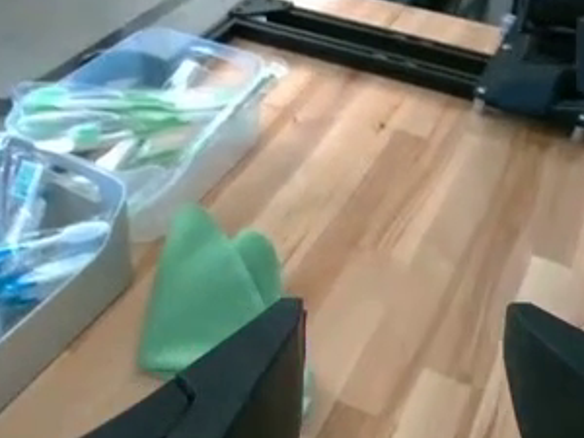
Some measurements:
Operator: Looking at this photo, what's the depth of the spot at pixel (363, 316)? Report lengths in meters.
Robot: The depth is 0.473 m.
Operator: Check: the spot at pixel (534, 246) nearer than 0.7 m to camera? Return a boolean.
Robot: True
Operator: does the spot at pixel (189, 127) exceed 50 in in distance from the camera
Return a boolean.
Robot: False
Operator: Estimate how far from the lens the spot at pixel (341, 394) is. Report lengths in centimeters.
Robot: It's roughly 42.5 cm from the lens.
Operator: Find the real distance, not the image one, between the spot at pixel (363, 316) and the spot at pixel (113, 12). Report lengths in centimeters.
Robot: Close to 266.8 cm.
